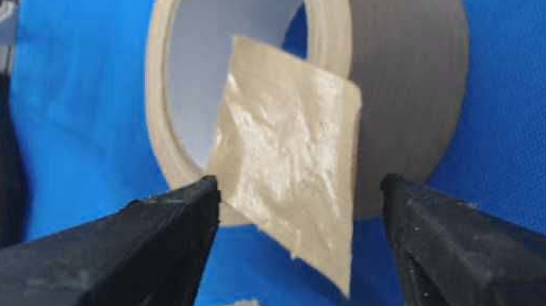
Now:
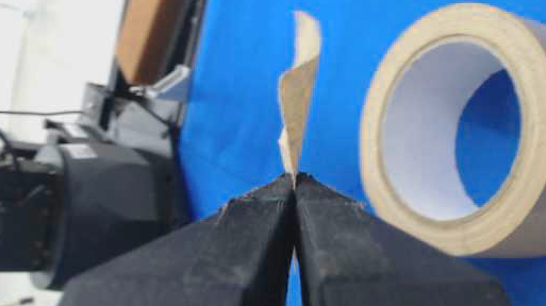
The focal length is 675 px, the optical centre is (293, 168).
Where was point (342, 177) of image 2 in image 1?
hidden
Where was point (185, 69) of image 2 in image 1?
[11, 5]
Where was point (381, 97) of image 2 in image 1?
[165, 16]
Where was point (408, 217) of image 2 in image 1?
[192, 173]
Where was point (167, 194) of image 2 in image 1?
out of view
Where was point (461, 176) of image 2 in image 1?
hidden
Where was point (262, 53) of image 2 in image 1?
out of view
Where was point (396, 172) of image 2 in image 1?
[186, 115]
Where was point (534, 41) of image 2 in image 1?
out of view
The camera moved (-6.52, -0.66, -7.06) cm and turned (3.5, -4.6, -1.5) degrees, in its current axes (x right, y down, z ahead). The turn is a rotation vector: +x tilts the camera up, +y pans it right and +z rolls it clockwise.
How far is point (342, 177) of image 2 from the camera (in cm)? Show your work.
Match in image 1: hidden, so can't triangulate
Depth ≈ 40.3 cm
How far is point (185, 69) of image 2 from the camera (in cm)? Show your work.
Match in image 1: (11, 5)
Lens distortion: small
Without the rotation = (11, 5) rotated by (-3.5, 4.6, 1.5) degrees = (79, 46)
Shift in x = 79 - 185 = -106 px
Pixels from centre = 79 - 293 = -214 px
Depth = (focal length * move right - pixels from centre * move ahead) / shift = (675 * (-6.52) - (-214) * (-7.06)) / (-106) = (-4401 - 1510.84) / (-106) = -5911.84 / (-106) = 55.8 cm
